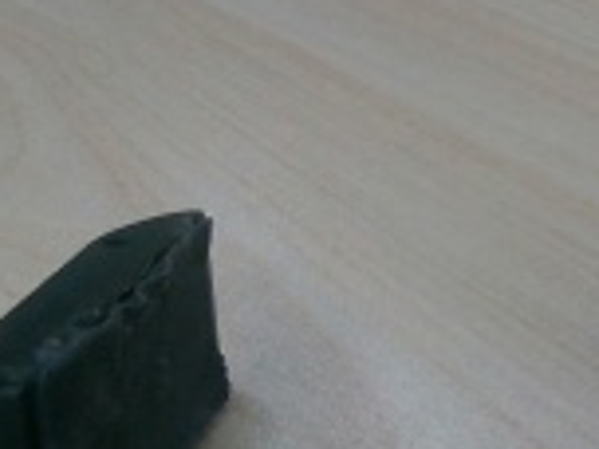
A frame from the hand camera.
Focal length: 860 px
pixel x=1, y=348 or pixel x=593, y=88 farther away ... Pixel x=593, y=88
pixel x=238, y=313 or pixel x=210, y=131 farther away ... Pixel x=210, y=131
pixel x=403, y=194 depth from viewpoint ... 5 inches
